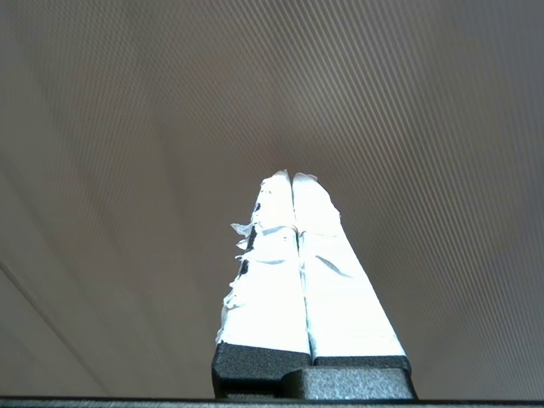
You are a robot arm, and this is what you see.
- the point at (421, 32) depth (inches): 6
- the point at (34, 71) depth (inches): 6
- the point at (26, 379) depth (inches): 16
